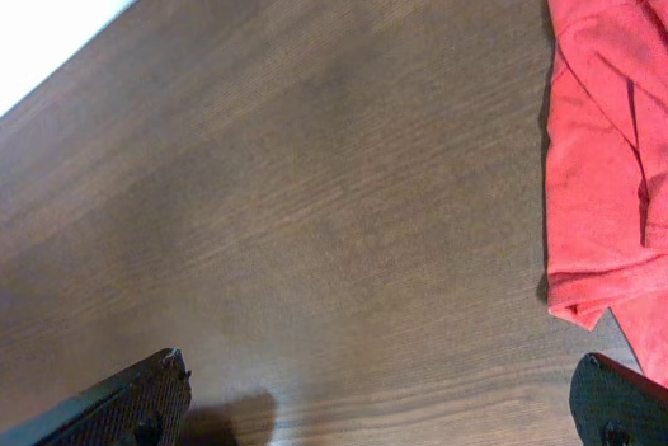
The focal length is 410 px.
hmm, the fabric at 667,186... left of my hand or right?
Right
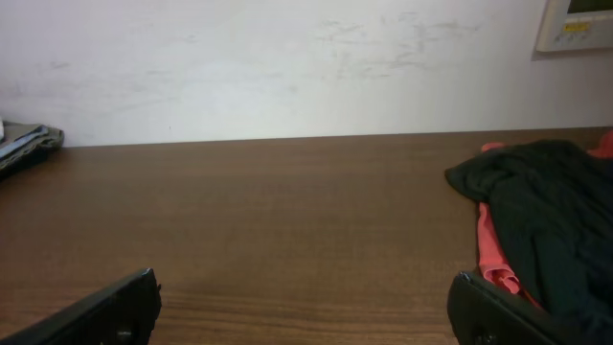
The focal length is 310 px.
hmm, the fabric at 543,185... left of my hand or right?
Right
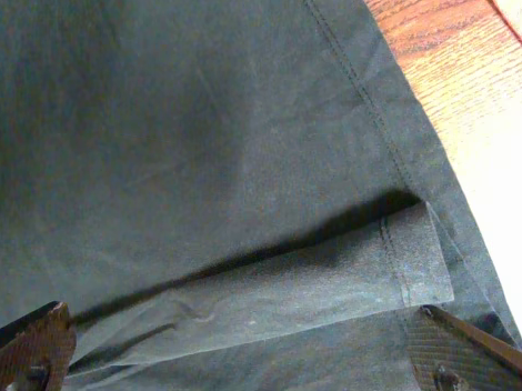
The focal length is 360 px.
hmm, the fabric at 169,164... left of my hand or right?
Left
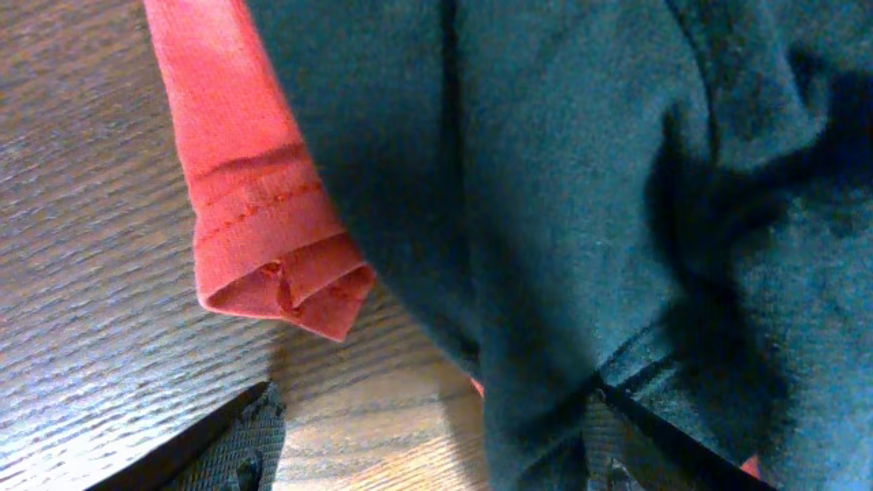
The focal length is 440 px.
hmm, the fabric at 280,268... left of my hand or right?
Left
